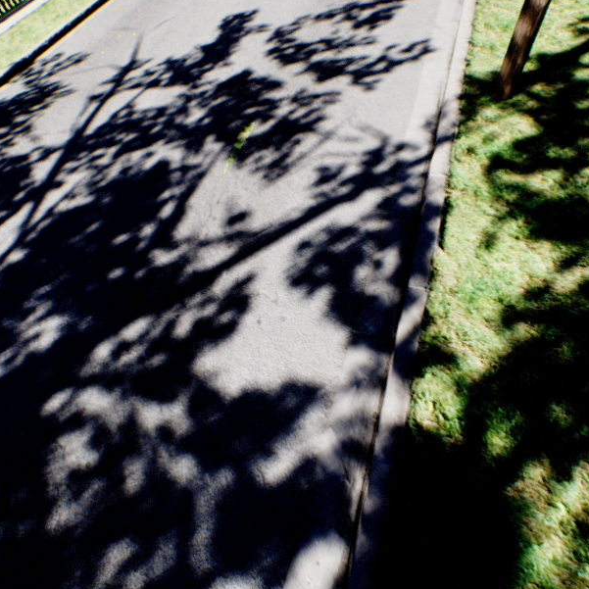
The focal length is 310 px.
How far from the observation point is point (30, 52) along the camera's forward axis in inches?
278

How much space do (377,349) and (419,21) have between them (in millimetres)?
5560

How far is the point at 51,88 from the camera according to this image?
6151 millimetres

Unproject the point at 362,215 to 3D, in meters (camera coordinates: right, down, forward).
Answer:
(0.70, -0.82, 3.25)

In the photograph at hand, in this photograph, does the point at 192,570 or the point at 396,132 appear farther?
the point at 396,132

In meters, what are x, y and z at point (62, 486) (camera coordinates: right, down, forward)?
(-1.79, 1.48, 2.42)

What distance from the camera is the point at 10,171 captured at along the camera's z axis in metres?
4.82

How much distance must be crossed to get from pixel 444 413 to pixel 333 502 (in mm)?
951

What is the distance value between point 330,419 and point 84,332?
8.26ft

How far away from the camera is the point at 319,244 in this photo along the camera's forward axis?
10.3 feet

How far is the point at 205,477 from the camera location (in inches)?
90.0

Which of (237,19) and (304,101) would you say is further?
(237,19)

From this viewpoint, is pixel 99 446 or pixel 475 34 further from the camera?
pixel 475 34

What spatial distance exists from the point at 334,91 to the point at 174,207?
9.13ft

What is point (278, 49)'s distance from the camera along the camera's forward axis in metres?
5.31

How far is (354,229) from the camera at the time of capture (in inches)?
125

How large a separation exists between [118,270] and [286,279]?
190 cm

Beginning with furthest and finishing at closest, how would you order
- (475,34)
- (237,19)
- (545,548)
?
1. (237,19)
2. (475,34)
3. (545,548)

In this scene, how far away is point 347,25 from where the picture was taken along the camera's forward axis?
5.32 m

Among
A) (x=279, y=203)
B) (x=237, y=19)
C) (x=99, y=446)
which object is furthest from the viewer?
(x=237, y=19)

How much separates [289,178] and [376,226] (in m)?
1.25

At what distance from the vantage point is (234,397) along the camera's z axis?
2536 mm

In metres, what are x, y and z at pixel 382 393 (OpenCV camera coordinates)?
(0.67, 0.75, 2.36)
